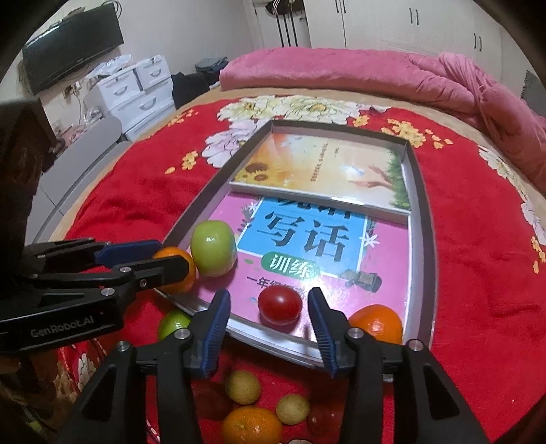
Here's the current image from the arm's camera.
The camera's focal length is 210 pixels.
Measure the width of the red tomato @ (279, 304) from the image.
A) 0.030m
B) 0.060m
A
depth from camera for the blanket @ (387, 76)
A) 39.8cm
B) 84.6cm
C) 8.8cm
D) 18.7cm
A
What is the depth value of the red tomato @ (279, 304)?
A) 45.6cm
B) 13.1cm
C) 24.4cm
B
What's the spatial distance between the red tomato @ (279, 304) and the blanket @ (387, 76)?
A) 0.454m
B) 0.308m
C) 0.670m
C
